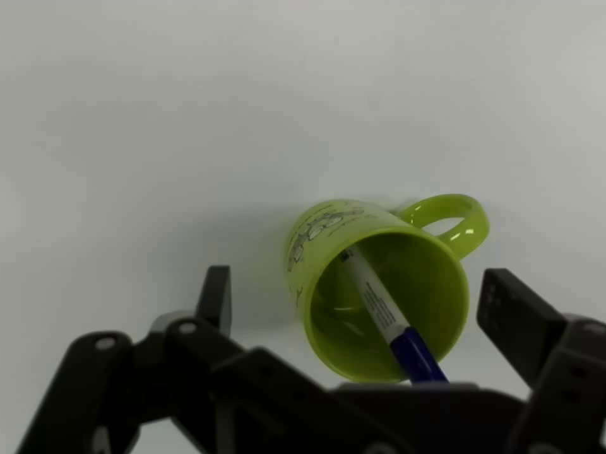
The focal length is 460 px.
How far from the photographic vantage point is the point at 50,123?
0.916 ft

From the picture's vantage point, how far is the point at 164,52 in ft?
0.92

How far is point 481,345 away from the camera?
1.207 ft

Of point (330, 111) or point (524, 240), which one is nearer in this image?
point (330, 111)

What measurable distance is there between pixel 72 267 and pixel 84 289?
0.02 metres

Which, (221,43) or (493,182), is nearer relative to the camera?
(221,43)

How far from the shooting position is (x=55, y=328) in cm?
30.8

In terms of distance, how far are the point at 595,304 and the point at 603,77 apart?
17.0 cm

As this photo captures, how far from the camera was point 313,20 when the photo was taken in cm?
29.3

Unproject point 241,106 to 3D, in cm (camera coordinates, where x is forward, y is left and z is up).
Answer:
(29.7, 4.0, 7.8)

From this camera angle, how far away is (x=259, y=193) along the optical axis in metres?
0.31

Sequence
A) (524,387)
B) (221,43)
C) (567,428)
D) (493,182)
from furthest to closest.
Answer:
(524,387) → (493,182) → (221,43) → (567,428)

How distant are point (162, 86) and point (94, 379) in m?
0.23

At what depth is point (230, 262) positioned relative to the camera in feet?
1.05

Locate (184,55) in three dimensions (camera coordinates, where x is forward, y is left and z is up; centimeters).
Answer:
(28.4, 7.4, 10.7)

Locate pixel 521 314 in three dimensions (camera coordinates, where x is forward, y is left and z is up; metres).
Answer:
(0.138, -0.062, -0.025)

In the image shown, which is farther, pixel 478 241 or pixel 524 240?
pixel 524 240

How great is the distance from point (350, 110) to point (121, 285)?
0.640ft

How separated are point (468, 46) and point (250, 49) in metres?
0.14

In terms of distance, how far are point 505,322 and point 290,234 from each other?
0.18 metres

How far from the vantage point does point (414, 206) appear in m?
0.31

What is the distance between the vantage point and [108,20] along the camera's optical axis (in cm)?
27.2

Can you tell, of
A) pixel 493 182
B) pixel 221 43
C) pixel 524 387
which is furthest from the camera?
pixel 524 387
